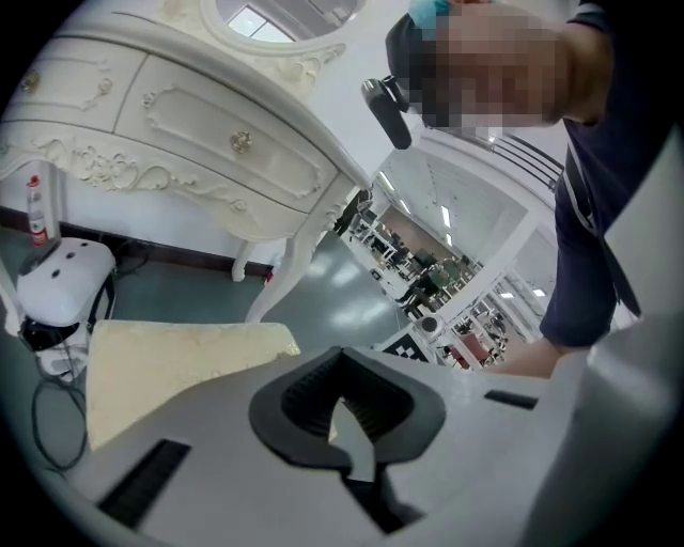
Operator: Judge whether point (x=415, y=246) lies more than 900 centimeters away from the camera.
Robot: nope
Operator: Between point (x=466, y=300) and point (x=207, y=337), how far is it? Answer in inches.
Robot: ~96.6 inches
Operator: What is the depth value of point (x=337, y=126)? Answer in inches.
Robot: Its depth is about 21.1 inches.
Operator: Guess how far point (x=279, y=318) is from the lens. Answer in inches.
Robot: Maybe 32.7 inches.
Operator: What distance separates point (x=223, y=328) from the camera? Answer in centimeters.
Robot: About 21.8 centimeters from the camera.
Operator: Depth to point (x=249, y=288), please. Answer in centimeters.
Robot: Looks like 81.4 centimeters.
